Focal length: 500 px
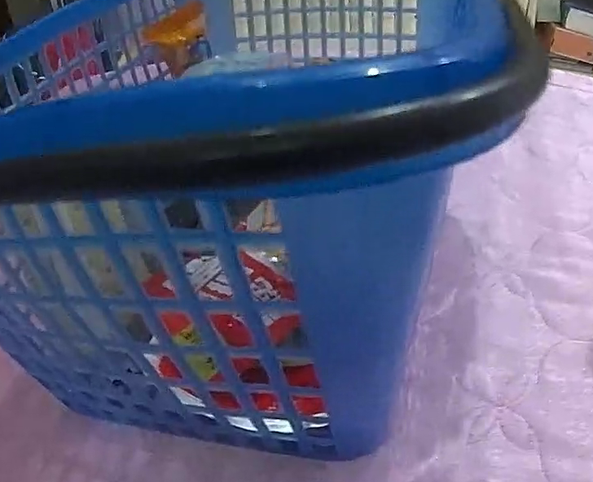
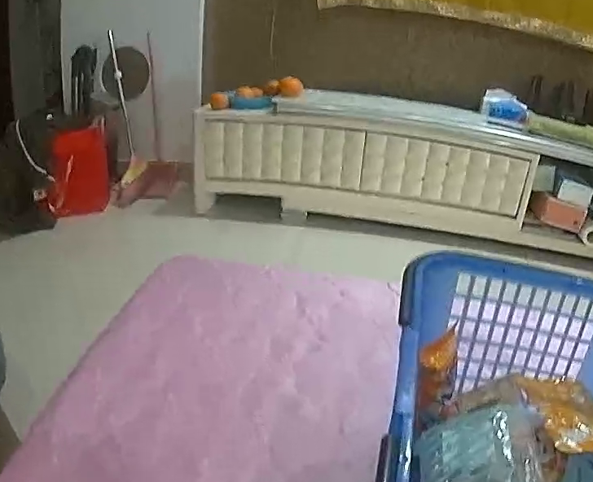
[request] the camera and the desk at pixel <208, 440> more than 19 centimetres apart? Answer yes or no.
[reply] Yes
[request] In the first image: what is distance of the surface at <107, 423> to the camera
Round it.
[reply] About 17 centimetres
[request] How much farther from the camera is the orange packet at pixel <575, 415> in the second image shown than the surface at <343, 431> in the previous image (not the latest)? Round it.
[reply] 14 centimetres
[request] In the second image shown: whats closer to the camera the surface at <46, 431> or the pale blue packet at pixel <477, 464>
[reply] The pale blue packet at pixel <477, 464>
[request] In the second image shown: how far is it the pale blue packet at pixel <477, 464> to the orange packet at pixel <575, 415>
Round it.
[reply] About 10 centimetres
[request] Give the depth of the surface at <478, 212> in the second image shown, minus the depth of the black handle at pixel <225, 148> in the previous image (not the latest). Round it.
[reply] 153 centimetres
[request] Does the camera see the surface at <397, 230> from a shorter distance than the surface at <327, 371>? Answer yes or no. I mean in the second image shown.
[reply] No
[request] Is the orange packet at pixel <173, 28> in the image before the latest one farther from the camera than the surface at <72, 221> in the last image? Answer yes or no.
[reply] No
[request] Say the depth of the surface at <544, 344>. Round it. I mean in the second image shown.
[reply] About 32 centimetres
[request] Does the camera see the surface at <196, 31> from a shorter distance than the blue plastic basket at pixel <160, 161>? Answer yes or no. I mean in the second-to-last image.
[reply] No
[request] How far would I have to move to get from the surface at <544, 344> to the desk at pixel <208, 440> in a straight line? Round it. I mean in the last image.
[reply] About 25 centimetres
